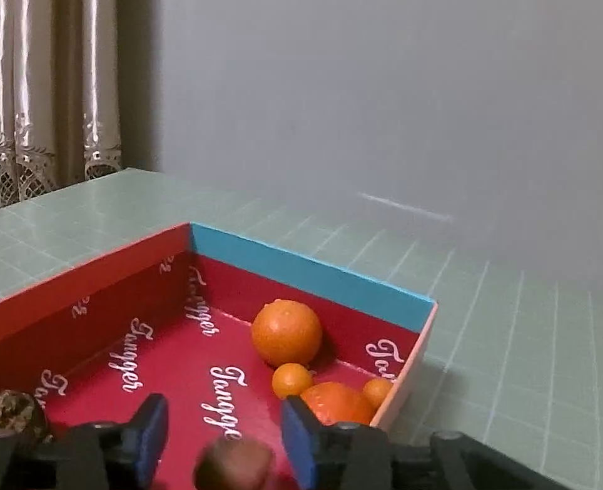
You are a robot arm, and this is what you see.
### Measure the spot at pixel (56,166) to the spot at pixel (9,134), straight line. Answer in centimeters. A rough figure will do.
9 cm

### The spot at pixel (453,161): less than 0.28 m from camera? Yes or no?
No

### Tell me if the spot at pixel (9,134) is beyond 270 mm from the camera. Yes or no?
Yes

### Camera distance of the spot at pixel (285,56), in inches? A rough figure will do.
21 in

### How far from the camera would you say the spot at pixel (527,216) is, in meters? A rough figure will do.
0.45 m

